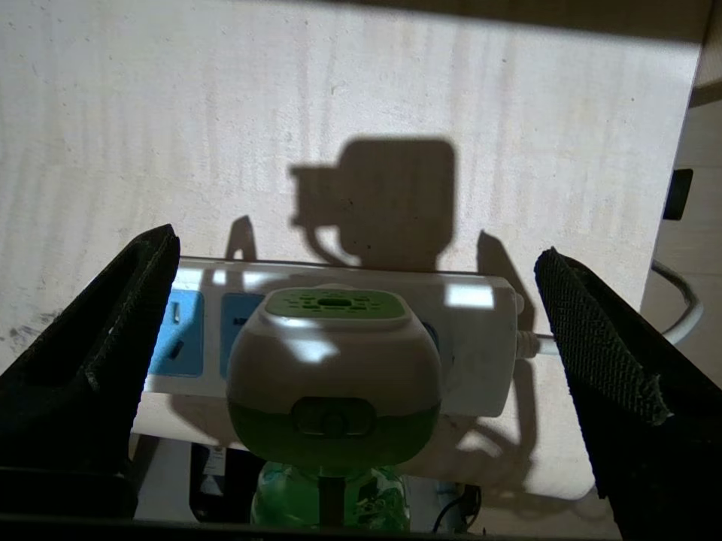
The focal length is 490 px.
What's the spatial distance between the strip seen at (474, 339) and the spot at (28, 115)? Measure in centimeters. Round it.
23
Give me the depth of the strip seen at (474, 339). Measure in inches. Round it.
8
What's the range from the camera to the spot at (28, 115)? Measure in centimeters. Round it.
22
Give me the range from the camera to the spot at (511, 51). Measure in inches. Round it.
9
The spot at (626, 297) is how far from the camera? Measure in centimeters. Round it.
24
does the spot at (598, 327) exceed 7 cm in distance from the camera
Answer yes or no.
yes
